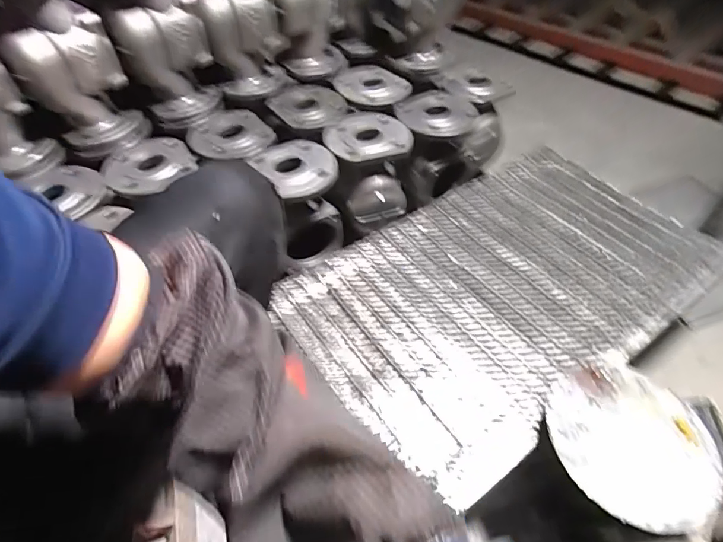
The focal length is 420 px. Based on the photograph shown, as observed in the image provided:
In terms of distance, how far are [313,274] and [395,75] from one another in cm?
48.4

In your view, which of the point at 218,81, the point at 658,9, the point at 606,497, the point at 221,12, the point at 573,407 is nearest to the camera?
the point at 606,497

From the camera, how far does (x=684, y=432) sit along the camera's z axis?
0.455 m

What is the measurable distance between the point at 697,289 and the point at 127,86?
3.291 feet

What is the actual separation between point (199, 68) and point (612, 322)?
0.830 metres

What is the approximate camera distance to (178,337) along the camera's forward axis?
0.686 feet

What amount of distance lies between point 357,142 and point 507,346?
438 millimetres

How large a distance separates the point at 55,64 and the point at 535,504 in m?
0.954

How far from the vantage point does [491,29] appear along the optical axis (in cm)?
141.4

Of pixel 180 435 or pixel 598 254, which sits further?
pixel 598 254

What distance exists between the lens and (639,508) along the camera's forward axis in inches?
16.15

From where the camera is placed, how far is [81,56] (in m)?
0.666

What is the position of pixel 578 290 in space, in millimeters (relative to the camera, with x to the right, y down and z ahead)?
(330, 30, 636)

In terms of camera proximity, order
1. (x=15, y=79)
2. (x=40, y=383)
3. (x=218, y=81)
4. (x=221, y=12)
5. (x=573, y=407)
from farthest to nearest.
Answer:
(x=218, y=81) → (x=221, y=12) → (x=15, y=79) → (x=573, y=407) → (x=40, y=383)

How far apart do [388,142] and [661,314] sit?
1.675 feet

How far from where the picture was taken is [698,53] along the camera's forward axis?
1306mm

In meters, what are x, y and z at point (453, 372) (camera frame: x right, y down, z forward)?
(0.122, 0.134, 0.552)

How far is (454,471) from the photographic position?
18.54 inches

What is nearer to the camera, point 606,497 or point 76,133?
point 606,497

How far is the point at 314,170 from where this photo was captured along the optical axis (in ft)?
2.333

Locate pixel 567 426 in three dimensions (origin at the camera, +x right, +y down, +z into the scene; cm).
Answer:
(22.7, 17.0, 46.0)

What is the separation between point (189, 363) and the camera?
0.211m

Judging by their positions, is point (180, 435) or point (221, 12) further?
point (221, 12)
